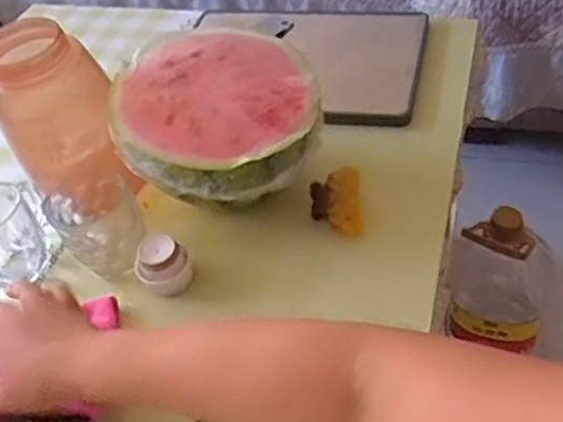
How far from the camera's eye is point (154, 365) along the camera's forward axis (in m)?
0.425

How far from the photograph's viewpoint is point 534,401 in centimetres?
28.8

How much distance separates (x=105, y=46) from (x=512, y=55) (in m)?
0.740

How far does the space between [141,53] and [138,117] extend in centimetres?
8.9

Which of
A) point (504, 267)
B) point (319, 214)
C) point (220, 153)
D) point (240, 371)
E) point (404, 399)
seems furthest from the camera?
point (504, 267)

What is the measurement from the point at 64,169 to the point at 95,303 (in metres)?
0.146

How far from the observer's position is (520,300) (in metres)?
0.907

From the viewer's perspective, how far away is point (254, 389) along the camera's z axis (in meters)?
0.396

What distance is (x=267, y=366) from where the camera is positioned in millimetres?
393

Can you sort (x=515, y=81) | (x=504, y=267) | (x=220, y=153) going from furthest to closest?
(x=515, y=81), (x=504, y=267), (x=220, y=153)

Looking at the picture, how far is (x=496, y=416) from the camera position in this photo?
0.295 metres

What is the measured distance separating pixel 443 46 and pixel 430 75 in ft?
0.222

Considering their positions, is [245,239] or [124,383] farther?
[245,239]

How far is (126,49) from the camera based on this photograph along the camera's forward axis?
101.7 centimetres

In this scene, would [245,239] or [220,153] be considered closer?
[220,153]

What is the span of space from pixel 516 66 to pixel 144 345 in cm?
98.6

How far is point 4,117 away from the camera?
24.59 inches

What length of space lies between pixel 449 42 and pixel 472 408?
2.113ft

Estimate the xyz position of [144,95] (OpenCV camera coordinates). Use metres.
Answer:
(-0.133, -0.114, 0.627)

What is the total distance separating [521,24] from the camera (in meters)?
1.141

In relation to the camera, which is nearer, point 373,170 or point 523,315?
point 373,170

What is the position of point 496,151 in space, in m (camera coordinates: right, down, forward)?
(0.496, -0.137, 1.389)

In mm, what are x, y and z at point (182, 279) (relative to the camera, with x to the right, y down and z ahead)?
(-96, 68, 628)
